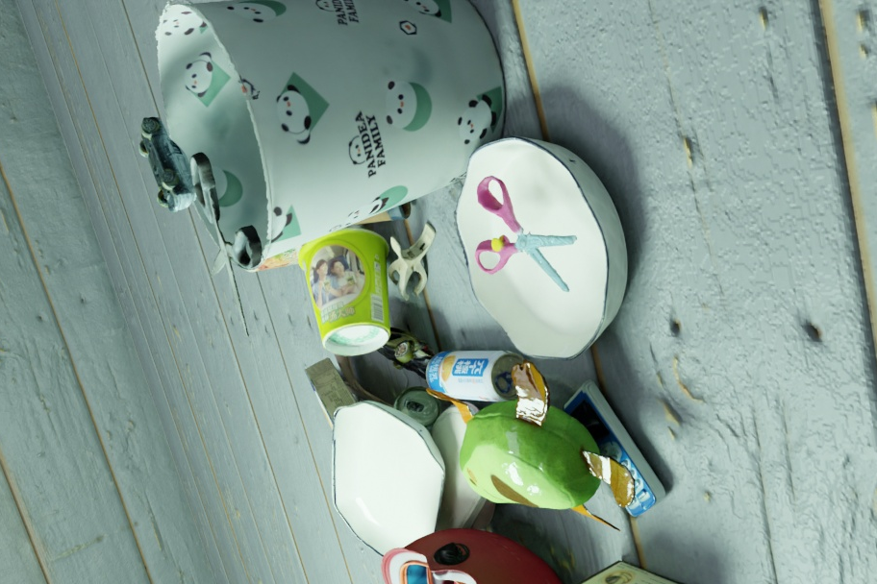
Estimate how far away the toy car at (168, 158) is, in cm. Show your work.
Opposite edges: (149, 117), (184, 209)
Real span parallel to the image plane ≈ 9.1 cm
Span in the image = √((184 − 149)² + (209 − 117)²) = 98 px
Focal length ≈ 880 px
Depth = focal length × real span / span in the image = 880 × 9.1 / 98 = 81.7 cm
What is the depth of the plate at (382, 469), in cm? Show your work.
Opposite edges: (382, 404), (383, 555)
Real span parallel to the image plane ≈ 18.6 cm
Span in the image = √((383 − 382)² + (555 − 404)²) = 151 px
Depth = focal length × real span / span in the image = 880 × 18.6 / 151 = 108.4 cm
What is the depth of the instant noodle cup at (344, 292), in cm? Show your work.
Opposite edges: (346, 228), (346, 356)
Real span parallel to the image plane ≈ 15.2 cm
Span in the image = 356 − 228 = 128 px
Depth = focal length × real span / span in the image = 880 × 15.2 / 128 = 104.5 cm
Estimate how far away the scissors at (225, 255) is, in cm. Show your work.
Opposite edges: (205, 155), (247, 335)
Real span parallel to the image plane ≈ 16.5 cm
Span in the image = √((247 − 205)² + (335 − 155)²) = 185 px
Depth = focal length × real span / span in the image = 880 × 16.5 / 185 = 78.5 cm
